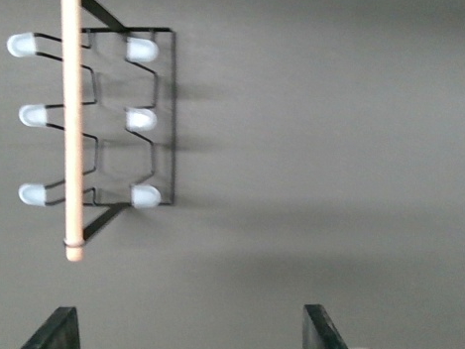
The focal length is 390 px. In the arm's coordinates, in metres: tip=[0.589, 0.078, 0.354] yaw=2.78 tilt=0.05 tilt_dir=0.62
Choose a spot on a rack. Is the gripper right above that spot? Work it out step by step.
Rack: at (134, 117)
Where the gripper would land: (216, 197)
Error right in the picture: about -0.069 m
Error up in the picture: about 0.101 m
Picture right, in the arm's axes = (cos(yaw), sin(yaw)) = (cos(2.78), sin(2.78)) = (-0.935, 0.354)
Picture up, in the arm's axes = (-sin(yaw), cos(yaw)) = (-0.354, -0.935)
Move = error right * picture right + error up * picture up = -0.069 * (-0.935, 0.354) + 0.101 * (-0.354, -0.935) = (0.029, -0.119) m
Goal = tip + move = (0.589, 0.078) + (0.029, -0.119) = (0.618, -0.041) m
Distance to move = sqrt(0.029^2 + (-0.119)^2) = 0.122 m
Lined up (within 0.02 m)? 0.122 >= 0.02, so no
